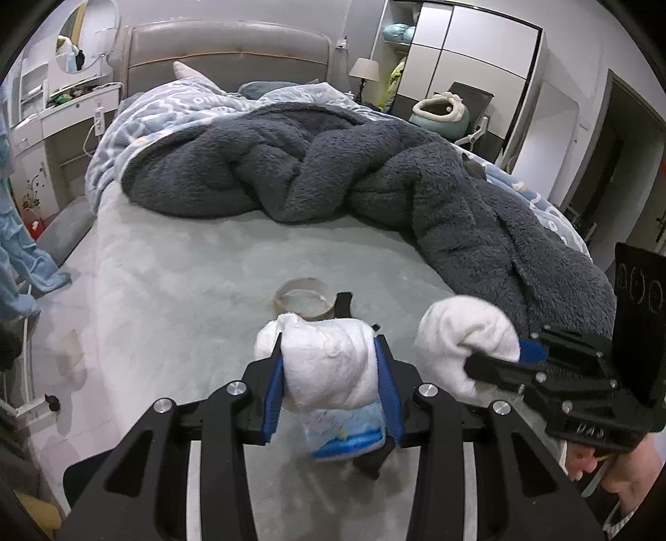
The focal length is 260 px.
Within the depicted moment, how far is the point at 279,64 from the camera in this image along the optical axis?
129.3 centimetres

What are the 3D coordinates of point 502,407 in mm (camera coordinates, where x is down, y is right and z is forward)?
(43, 57, 62)

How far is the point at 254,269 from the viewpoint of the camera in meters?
0.28

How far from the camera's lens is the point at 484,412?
0.07m

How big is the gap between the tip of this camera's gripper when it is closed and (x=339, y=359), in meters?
0.03

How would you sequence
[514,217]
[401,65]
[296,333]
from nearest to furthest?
[296,333], [514,217], [401,65]

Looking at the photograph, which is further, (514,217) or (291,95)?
(291,95)

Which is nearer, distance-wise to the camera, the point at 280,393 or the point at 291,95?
the point at 280,393

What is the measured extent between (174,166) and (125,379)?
0.907 feet

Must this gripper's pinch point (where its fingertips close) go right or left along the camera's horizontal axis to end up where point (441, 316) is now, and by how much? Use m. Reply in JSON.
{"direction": "right", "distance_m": 0.064}

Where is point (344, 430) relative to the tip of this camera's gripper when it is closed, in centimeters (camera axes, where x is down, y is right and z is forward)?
(7.3, 1.0, 2.5)

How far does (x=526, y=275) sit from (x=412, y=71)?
2.42m

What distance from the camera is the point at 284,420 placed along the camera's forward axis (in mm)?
168

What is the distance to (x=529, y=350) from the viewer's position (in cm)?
13.1

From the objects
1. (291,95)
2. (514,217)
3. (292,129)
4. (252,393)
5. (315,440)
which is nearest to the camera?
(252,393)

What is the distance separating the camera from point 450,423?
6.0 centimetres

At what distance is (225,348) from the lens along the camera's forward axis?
20.3 centimetres

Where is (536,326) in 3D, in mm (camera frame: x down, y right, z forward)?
(58, 235, 217)

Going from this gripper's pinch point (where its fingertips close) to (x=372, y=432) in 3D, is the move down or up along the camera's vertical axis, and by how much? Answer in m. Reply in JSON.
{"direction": "down", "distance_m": 0.077}

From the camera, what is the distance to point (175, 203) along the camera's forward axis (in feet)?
0.97

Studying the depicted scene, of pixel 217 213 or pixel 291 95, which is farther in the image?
pixel 291 95

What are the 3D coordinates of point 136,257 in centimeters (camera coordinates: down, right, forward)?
(-2.3, -24.5, 25.5)

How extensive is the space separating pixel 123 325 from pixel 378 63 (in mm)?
2817

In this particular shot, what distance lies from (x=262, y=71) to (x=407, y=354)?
6.014 feet

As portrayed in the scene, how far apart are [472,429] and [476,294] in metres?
0.27

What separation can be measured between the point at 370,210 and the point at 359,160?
0.08m

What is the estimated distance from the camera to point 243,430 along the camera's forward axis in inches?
2.51
